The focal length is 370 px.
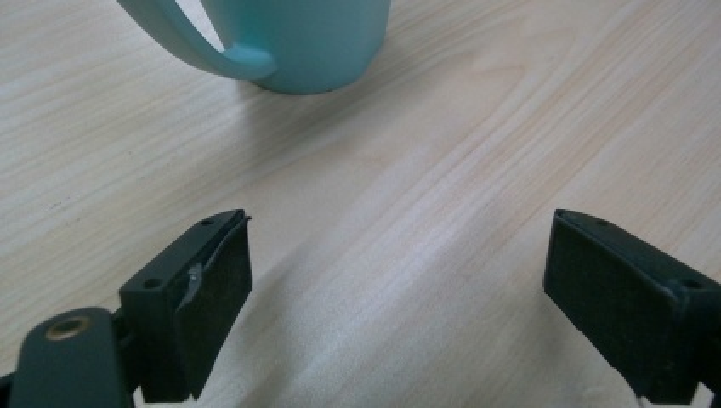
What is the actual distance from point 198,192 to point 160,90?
0.057 metres

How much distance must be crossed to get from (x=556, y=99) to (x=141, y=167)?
168mm

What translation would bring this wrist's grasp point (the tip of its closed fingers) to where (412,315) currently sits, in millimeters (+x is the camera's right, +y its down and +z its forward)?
(6, 27, 0)

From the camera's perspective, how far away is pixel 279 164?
13.9 cm

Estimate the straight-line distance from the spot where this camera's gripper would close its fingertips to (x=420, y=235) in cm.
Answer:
1.7

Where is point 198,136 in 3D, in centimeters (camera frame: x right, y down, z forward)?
(-6.4, -2.7, 14.6)

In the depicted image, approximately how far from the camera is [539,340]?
109 millimetres

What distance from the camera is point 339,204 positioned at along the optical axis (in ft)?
0.430

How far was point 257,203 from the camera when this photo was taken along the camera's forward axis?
13.2 cm

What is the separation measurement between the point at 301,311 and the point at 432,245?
1.88 inches

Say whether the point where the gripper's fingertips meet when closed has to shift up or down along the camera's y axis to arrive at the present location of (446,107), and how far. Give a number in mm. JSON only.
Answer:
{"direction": "up", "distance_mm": 47}

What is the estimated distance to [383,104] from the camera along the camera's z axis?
15.3cm

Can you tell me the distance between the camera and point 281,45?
0.425ft

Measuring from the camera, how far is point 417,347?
10.9cm

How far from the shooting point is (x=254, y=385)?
10.5cm

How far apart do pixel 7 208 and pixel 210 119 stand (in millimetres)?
76

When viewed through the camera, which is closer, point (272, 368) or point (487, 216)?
point (272, 368)

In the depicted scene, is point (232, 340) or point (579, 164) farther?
point (579, 164)

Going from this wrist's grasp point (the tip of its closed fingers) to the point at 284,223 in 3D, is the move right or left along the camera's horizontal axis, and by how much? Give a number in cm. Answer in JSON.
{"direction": "left", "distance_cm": 3.6}

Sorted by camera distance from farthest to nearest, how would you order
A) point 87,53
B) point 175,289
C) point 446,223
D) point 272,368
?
point 87,53
point 446,223
point 272,368
point 175,289

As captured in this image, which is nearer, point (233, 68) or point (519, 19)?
point (233, 68)

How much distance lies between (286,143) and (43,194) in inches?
3.54

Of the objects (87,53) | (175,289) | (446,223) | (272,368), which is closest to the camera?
(175,289)

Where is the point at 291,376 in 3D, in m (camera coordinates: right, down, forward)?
(-0.020, 0.050, 0.106)

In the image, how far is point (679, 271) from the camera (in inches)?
2.56

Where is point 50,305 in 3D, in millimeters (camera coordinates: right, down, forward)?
(-98, 32, 116)

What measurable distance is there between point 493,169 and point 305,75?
0.081m
